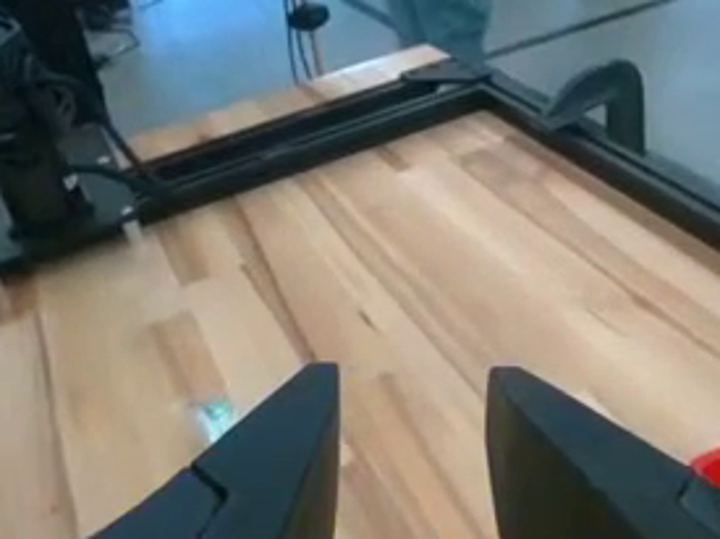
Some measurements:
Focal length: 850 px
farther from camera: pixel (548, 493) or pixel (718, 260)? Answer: pixel (718, 260)
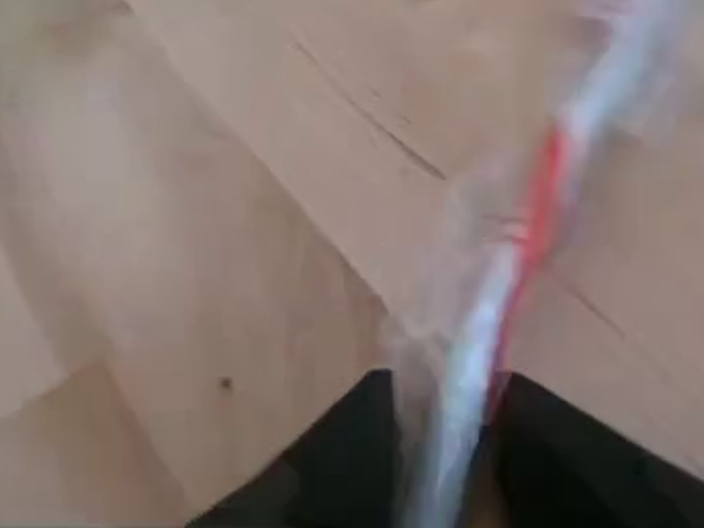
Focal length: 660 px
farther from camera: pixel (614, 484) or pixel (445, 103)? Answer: pixel (445, 103)
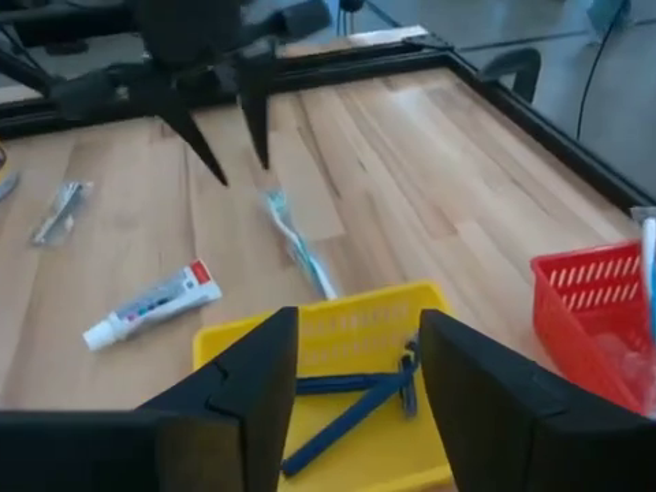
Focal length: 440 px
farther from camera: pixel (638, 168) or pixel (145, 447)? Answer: pixel (638, 168)
